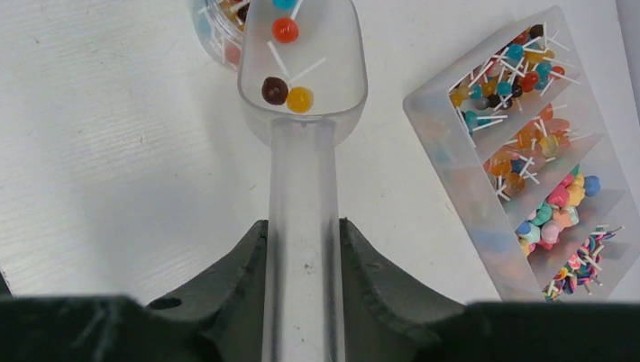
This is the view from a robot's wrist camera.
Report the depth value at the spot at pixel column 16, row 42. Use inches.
About 9.2 in.
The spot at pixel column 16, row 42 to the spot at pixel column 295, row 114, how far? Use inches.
About 8.0 in.
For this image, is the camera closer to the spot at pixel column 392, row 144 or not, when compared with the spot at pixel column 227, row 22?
No.
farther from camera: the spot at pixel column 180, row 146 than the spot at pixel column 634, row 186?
No.
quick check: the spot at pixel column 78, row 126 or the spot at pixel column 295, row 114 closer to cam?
The spot at pixel column 295, row 114.
